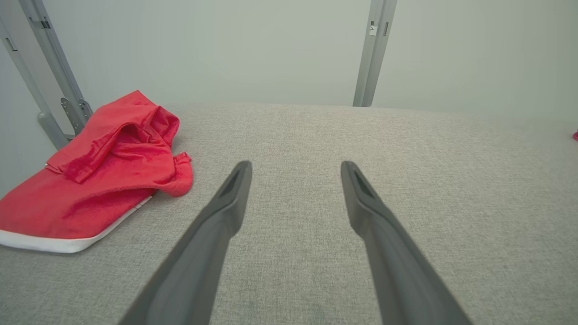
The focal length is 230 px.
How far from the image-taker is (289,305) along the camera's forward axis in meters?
0.163

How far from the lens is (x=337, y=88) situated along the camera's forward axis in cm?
73.2

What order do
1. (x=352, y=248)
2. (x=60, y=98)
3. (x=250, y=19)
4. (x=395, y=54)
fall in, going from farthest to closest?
(x=60, y=98) → (x=395, y=54) → (x=250, y=19) → (x=352, y=248)

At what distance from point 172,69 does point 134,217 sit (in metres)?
0.648

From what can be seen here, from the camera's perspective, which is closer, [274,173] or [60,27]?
[274,173]

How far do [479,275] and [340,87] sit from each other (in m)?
0.649

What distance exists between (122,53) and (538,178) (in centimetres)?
101.1

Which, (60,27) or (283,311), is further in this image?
(60,27)

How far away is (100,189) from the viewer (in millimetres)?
193

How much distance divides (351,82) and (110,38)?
769 mm

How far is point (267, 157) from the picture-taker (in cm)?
28.7

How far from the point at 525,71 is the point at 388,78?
44.5 centimetres

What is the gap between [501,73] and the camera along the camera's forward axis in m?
0.687

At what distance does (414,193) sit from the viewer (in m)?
0.243

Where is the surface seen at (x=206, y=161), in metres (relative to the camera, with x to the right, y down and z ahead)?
(-0.103, -0.001, 0.280)

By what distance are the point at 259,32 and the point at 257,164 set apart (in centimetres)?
52.9

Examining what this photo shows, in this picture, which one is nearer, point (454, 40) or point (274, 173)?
point (274, 173)

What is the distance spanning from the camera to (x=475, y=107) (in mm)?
757

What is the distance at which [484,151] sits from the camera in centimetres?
31.1

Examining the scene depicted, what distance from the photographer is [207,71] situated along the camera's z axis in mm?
709

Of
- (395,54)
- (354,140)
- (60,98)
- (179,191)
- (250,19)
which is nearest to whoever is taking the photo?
(179,191)

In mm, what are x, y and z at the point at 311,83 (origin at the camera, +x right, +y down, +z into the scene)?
(75, -260, 723)

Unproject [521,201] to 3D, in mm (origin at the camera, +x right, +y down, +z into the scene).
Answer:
(256, 43, 235)
